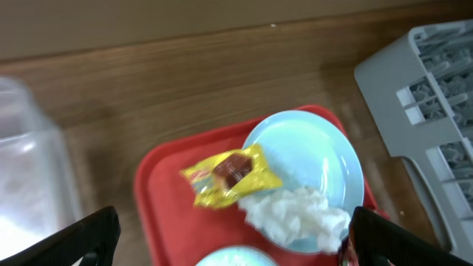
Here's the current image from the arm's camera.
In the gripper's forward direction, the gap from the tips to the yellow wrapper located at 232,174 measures 0.133 meters.
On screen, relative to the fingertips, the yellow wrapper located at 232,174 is higher.
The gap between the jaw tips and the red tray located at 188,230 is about 0.209 meters.
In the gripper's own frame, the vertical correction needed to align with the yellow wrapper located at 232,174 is 0.075 meters down.
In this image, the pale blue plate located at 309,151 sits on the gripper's right.
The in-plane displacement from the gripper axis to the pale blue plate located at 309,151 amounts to 0.105 meters to the right and 0.103 meters down.
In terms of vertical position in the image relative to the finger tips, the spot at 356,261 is further down.
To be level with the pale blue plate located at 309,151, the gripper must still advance 0.228 meters.
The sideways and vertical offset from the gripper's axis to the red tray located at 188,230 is 0.056 meters to the left and 0.152 meters down.
